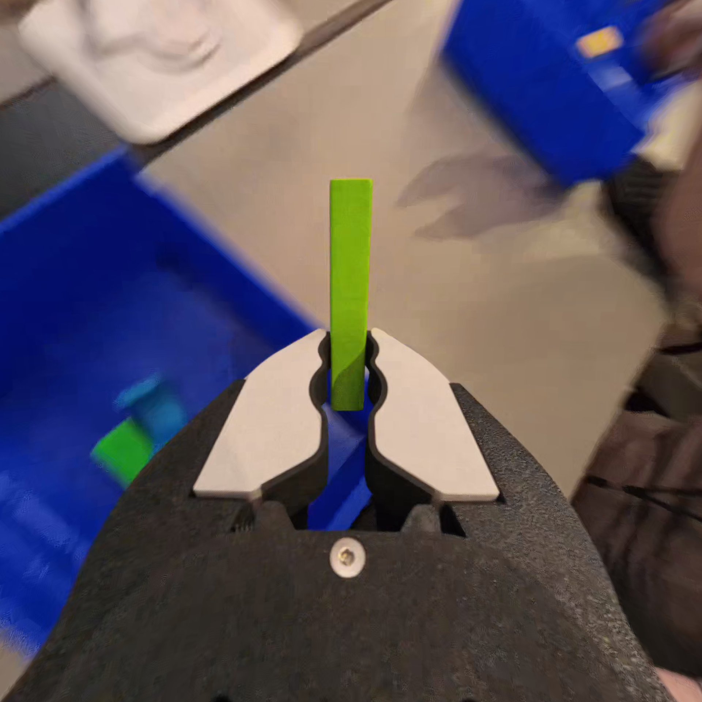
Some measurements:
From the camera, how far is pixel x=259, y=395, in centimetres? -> 8.9 centimetres.
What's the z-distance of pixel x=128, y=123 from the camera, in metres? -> About 0.288 metres from the camera.
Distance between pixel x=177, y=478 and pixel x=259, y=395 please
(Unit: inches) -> About 1.2 inches apart.
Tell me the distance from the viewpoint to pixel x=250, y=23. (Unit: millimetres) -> Close to 334 millimetres.
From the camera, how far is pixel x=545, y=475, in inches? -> The camera is 2.7 inches from pixel x=545, y=475.
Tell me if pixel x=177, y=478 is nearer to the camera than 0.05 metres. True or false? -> false
